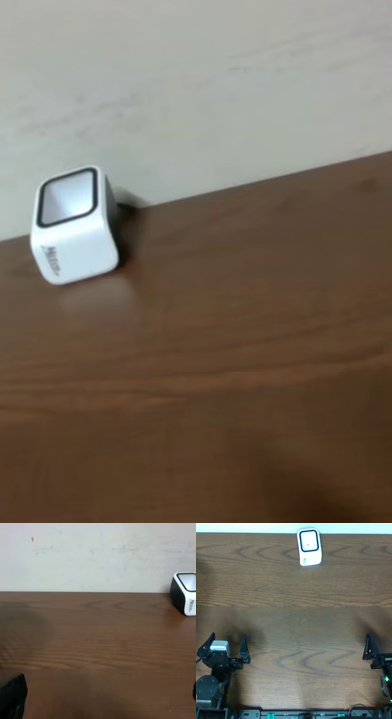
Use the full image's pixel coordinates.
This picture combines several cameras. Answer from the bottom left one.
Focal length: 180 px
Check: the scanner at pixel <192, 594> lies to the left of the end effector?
nope

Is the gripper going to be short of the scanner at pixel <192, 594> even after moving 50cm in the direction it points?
nope

